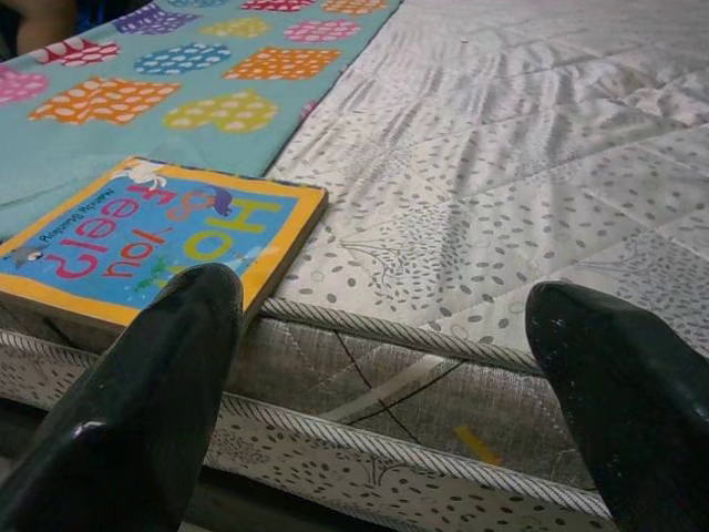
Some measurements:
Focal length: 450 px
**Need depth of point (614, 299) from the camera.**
0.082 m

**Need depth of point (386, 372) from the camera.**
0.259 m

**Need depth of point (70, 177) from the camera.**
0.388 m

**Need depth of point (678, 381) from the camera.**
0.059 m

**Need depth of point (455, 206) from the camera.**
0.354 m

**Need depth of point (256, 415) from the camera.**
0.295 m

